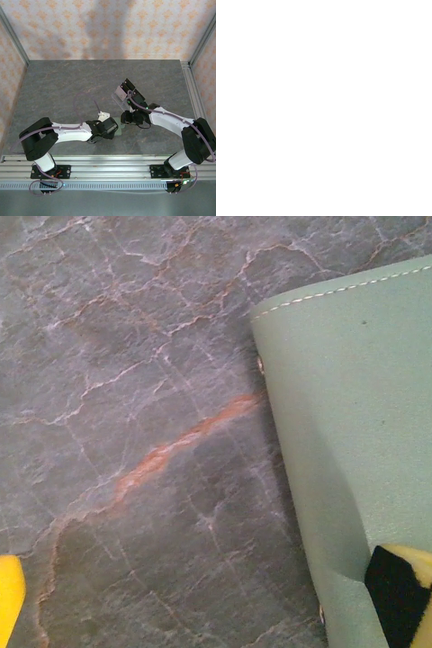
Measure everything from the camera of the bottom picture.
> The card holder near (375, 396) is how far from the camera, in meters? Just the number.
0.096
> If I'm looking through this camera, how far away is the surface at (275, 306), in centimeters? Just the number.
9.8
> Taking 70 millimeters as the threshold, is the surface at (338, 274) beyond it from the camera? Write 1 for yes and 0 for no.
1
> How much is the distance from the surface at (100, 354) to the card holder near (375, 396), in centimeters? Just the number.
8.4
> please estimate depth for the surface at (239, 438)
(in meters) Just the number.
0.112
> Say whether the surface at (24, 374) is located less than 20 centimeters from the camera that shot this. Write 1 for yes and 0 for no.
1
